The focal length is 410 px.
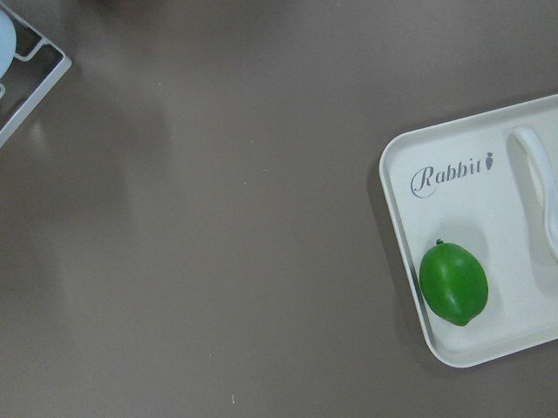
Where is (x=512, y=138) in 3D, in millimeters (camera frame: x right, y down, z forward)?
(227, -72, 395)

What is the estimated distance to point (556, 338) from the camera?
0.380 m

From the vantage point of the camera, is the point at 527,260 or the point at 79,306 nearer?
the point at 79,306

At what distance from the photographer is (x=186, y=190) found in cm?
37.4

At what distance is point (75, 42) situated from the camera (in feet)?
1.238

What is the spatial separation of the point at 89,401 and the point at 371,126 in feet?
1.179

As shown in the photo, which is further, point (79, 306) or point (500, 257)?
point (500, 257)

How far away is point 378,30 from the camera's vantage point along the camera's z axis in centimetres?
39.6

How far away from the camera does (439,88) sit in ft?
1.300

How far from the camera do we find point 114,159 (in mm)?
372

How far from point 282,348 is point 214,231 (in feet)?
0.406

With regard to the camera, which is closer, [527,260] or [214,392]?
[214,392]

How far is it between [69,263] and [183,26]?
9.59 inches

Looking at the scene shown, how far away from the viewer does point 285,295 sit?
37.3cm

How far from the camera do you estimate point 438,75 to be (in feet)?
1.302

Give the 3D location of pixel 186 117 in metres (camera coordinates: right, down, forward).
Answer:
(-0.087, -0.088, 0.379)

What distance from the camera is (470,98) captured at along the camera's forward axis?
39.7 cm

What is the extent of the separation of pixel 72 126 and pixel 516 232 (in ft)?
1.407

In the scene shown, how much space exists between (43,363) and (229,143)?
257mm

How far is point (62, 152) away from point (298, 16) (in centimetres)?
25.6

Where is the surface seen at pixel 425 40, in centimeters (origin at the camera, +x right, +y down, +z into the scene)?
(14.3, -16.8, 39.8)
